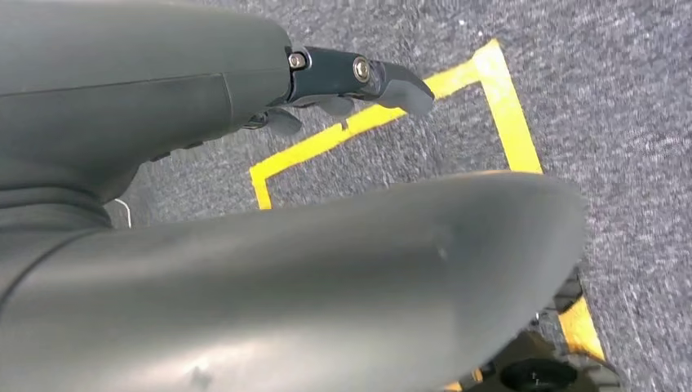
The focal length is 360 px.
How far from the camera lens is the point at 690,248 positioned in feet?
0.705

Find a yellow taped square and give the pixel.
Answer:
(506, 107)
